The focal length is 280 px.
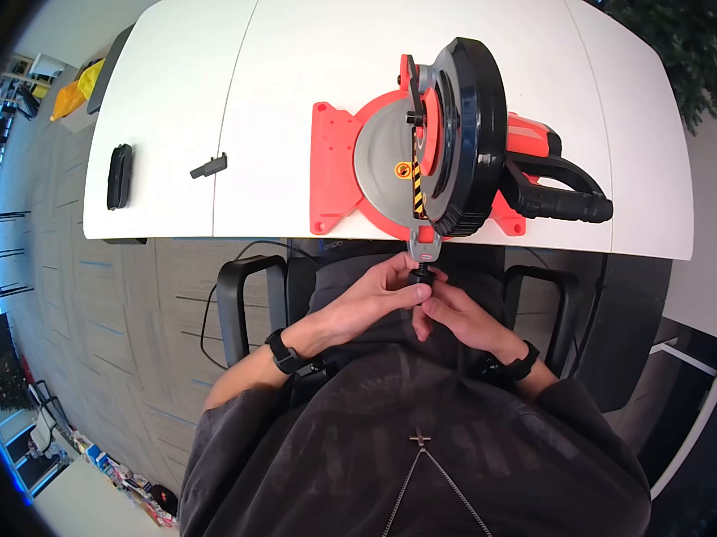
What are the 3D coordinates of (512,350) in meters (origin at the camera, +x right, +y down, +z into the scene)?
(0.200, 0.109, 0.310)

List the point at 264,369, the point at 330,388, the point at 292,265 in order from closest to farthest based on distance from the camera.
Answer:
1. the point at 330,388
2. the point at 264,369
3. the point at 292,265

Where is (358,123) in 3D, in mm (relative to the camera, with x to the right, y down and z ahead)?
(-2, -158, 271)

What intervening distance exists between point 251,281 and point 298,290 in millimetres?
718

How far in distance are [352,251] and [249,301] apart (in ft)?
3.04

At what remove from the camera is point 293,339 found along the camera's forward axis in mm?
325

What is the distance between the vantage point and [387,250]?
44.7 centimetres

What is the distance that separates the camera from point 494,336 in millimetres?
304

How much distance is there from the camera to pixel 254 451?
227mm

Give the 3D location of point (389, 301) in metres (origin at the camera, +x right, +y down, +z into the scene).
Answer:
(0.033, 0.035, 0.293)

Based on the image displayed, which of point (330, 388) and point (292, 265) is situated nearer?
point (330, 388)

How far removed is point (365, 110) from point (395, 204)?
0.12 meters

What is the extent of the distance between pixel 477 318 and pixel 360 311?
0.460 feet

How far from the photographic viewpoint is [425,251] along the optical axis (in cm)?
29.2

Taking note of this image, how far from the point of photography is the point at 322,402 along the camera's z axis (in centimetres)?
27.8

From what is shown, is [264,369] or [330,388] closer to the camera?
[330,388]

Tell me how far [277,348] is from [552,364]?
0.43m

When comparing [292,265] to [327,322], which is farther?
[292,265]

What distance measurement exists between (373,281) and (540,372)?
27.6 cm

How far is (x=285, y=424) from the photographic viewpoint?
27.8 cm

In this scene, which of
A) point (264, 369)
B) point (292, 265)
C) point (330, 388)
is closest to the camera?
point (330, 388)

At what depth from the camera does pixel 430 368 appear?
356 millimetres

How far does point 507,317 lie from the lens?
0.55 meters
